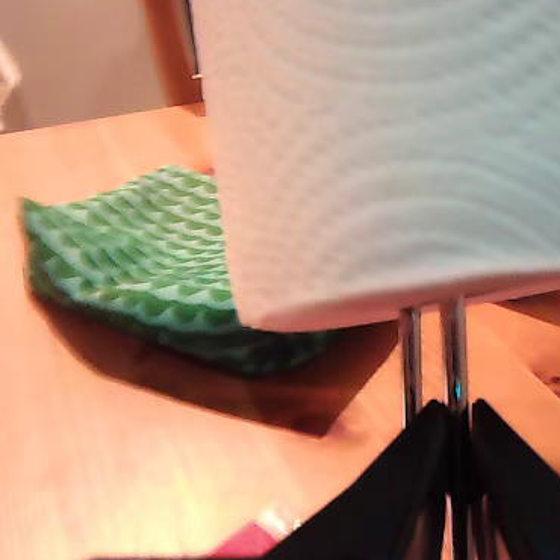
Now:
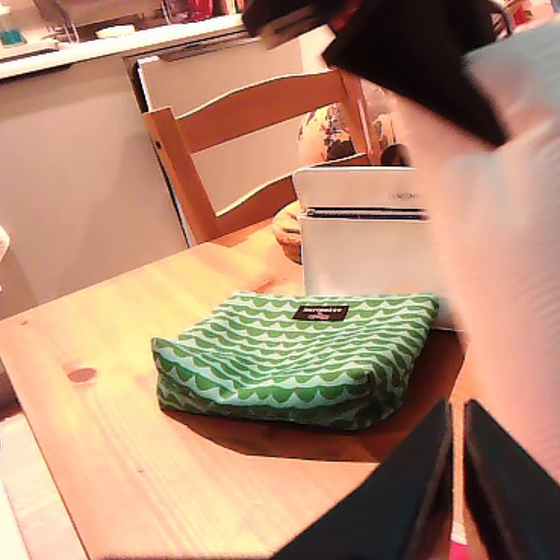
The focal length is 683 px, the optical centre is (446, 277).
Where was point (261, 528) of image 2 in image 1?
[69, 487]
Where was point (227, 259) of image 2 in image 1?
[190, 129]
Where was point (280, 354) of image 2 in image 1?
[189, 253]
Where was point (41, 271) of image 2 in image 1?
[45, 121]
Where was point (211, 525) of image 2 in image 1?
[10, 465]
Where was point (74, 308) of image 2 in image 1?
out of view
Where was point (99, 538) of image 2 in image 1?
out of view
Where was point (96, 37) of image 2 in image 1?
out of view
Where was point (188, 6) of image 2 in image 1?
out of view
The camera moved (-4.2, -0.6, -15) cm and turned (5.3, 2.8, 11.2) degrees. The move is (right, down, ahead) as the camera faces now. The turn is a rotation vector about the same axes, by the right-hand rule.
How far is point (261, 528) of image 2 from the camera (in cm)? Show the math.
In image 1: (69, 487)
Lens distortion: small
Corrected for the turn = (69, 487) rotated by (-5.3, -2.8, -11.2) degrees = (67, 644)
Shift in x = 67 - 261 = -194 px
Pixels from centre = 67 - 446 = -379 px
Depth = (focal length * move right - pixels from centre * move ahead) / shift = (683 * (-4.2) - (-379) * (-15)) / (-194) = (-2868.6 - 5685) / (-194) = -8553.6 / (-194) = 44.1 cm
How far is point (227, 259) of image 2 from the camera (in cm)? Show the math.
In image 1: (190, 129)
Lens distortion: small
Corrected for the turn = (190, 129) rotated by (-5.3, -2.8, -11.2) degrees = (137, 247)
Shift in x = 137 - 227 = -90 px
Pixels from centre = 137 - 446 = -309 px
Depth = (focal length * move right - pixels from centre * move ahead) / shift = (683 * (-4.2) - (-309) * (-15)) / (-90) = (-2868.6 - 4635) / (-90) = -7503.6 / (-90) = 83.4 cm
